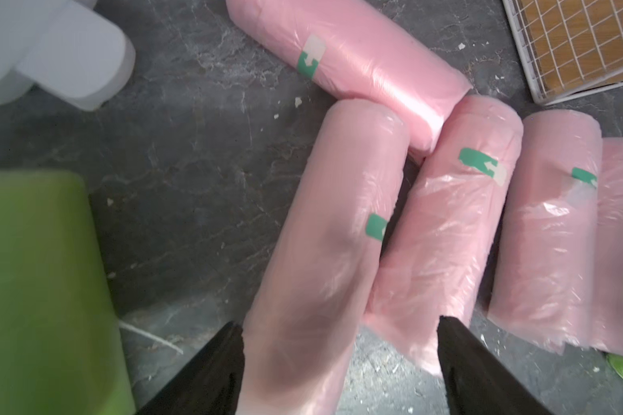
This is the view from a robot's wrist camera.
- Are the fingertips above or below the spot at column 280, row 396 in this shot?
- above
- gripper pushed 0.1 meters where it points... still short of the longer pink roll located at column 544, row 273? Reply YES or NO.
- NO
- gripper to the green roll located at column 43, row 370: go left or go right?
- left
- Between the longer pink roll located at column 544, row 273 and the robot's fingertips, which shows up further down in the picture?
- the robot's fingertips
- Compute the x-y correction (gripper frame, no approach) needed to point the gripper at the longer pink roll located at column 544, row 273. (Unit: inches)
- right by 4.6 inches and down by 1.0 inches
